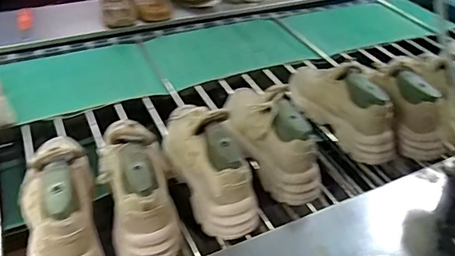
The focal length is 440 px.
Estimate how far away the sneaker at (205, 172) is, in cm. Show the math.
Opposite edges: (185, 105), (241, 237)
Physical span across the line of sight ≈ 27.0 cm
Span in the image = √((241 - 185)² + (237 - 105)²) = 143 px
Depth = focal length · physical span / span in the image = 440 · 27.0 / 143 = 83.1 cm
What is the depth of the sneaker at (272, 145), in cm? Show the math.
Opposite edges: (246, 88), (311, 202)
Physical span across the line of sight ≈ 25.9 cm
Span in the image = √((311 - 246)² + (202 - 88)²) = 131 px
Depth = focal length · physical span / span in the image = 440 · 25.9 / 131 = 87.0 cm
